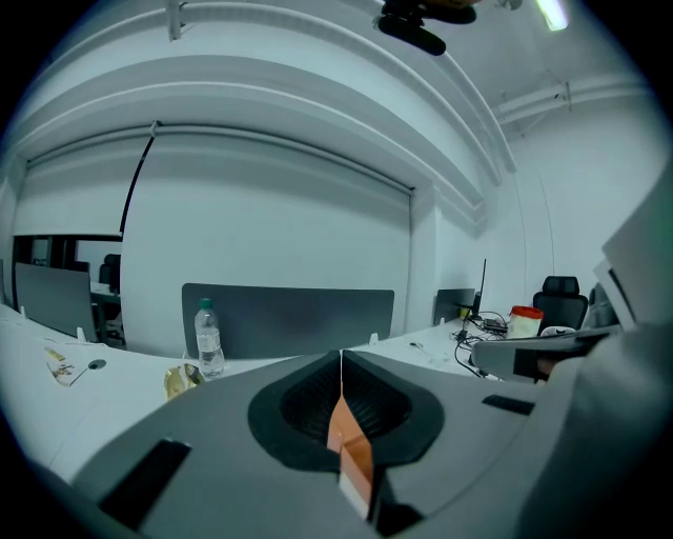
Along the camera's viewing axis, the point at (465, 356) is 52.7cm out.
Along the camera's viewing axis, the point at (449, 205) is 119.0cm out.
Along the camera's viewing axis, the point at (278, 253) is 75.9cm out.
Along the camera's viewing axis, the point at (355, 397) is 8.5cm out.
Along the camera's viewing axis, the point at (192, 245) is 57.7cm out.
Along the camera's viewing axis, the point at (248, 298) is 45.6cm out.
